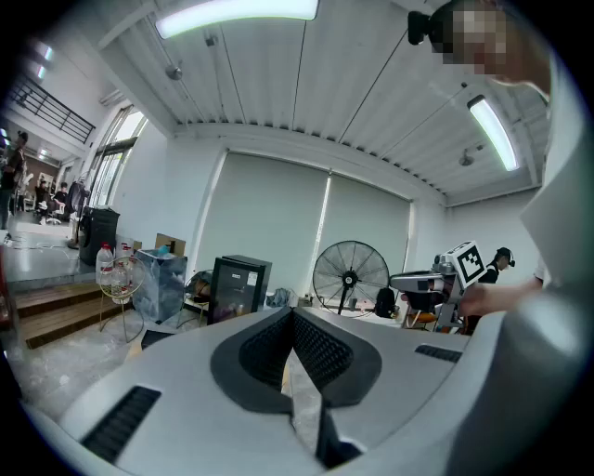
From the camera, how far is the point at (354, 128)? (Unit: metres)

1.512

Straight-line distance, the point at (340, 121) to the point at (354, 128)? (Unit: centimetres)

22.2

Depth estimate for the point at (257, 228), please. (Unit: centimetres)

196.8

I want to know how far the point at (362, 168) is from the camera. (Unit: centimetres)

196.4

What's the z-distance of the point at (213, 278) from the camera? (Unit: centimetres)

95.4

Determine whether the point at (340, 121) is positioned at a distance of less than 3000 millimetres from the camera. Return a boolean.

True

